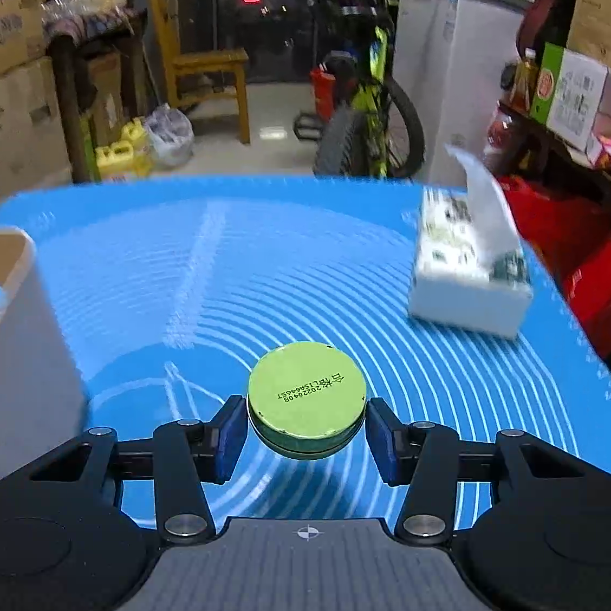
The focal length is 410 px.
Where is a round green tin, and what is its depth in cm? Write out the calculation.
Pixel: (307, 392)
Edges: (247, 400), (366, 400)
Size in pixels = 366 − 247 = 119 px
True size ≈ 3.7 cm
Distance = focal length × true size ÷ size in pixels = 410 × 3.7 ÷ 119 = 12.7 cm
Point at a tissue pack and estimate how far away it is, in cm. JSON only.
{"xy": [467, 281], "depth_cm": 26.4}
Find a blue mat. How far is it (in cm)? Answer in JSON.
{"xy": [202, 271], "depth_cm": 33.6}
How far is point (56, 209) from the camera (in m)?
0.422
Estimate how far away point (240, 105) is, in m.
1.641
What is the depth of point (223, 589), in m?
0.044
